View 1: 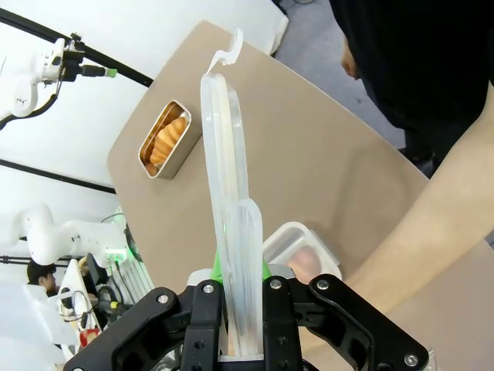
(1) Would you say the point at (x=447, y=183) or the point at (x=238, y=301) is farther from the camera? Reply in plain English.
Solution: In terms of distance to the camera, between the point at (x=447, y=183) and the point at (x=238, y=301) the larger belongs to the point at (x=447, y=183).
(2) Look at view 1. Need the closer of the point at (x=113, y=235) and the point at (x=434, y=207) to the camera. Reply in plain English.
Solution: Of the point at (x=113, y=235) and the point at (x=434, y=207), the lower depth value goes to the point at (x=434, y=207).
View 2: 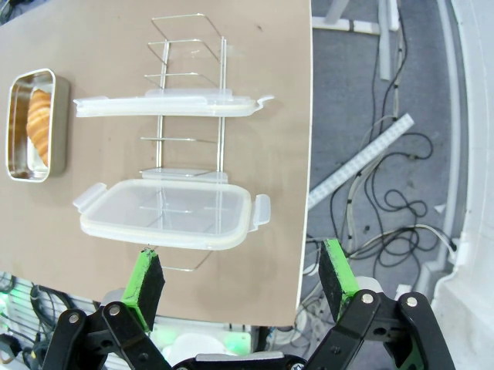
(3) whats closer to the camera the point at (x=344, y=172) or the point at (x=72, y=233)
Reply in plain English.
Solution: Of the point at (x=72, y=233) and the point at (x=344, y=172), the one nearer the lens is the point at (x=72, y=233).
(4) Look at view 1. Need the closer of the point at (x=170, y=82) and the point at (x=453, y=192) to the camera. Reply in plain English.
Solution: Between the point at (x=170, y=82) and the point at (x=453, y=192), the lens is nearest to the point at (x=453, y=192).
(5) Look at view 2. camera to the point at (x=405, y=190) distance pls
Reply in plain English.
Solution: The camera is separated from the point at (x=405, y=190) by 122.6 cm.
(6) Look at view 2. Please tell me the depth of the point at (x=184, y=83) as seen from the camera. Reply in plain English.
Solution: The estimated depth of the point at (x=184, y=83) from the camera is 37.7 cm.
